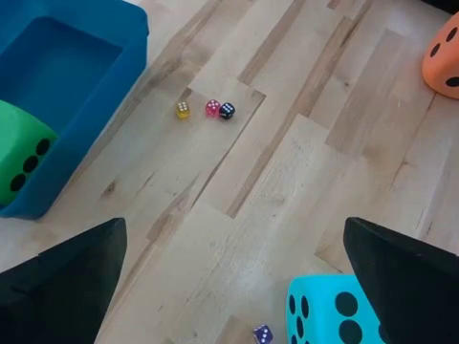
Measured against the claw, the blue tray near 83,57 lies left.
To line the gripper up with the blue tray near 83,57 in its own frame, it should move 6.6 in to the left and 2.4 in up.
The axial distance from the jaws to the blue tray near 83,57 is 12.4 in.
